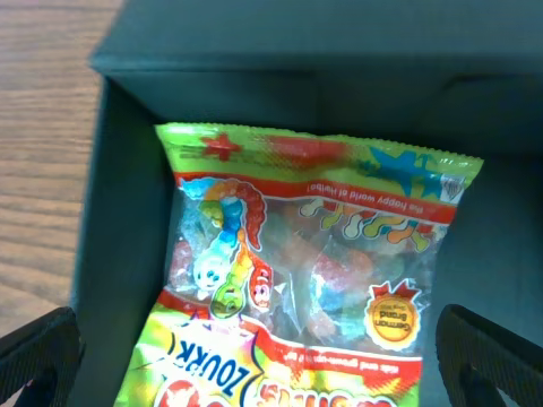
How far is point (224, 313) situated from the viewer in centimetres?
16.8

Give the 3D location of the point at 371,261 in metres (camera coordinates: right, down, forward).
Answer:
(0.044, 0.026, 0.165)

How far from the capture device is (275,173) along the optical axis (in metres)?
0.167

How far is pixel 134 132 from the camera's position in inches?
6.09

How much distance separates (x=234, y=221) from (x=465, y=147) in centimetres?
11.2

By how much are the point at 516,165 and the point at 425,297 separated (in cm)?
7.7

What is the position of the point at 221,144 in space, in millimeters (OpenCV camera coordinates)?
(-23, -27, 166)

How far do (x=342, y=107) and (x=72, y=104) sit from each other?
6.47 inches

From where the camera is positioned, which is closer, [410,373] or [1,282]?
[410,373]

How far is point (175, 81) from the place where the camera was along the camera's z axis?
0.139 meters

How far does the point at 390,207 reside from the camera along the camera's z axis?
0.535 ft

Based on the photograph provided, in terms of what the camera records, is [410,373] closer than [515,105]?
No

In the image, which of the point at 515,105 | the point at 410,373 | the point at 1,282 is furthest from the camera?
the point at 1,282

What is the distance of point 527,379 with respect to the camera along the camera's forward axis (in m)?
0.066

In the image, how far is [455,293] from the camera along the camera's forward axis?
0.176 metres

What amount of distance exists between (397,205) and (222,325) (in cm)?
9.5

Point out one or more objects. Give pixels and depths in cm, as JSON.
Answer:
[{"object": "gummy bag", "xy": [307, 305], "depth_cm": 16.3}]

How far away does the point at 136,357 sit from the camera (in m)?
0.166
